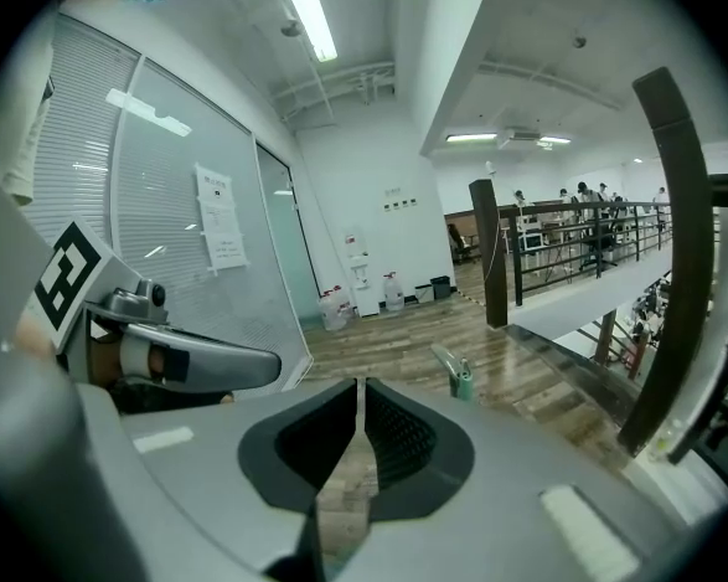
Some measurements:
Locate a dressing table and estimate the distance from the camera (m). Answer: Dressing table not found
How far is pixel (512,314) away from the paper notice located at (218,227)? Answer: 2.40 m
